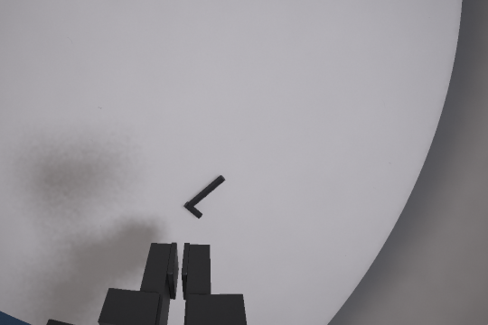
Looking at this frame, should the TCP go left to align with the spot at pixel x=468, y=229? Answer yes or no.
No

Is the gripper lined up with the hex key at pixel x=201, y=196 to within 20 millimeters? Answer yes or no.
Yes

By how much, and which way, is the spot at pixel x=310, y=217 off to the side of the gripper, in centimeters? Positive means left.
-8.6

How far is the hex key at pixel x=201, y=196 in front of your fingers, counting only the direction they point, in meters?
0.055

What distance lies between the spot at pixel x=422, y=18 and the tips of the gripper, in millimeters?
212

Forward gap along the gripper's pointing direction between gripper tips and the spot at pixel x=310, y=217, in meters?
0.058

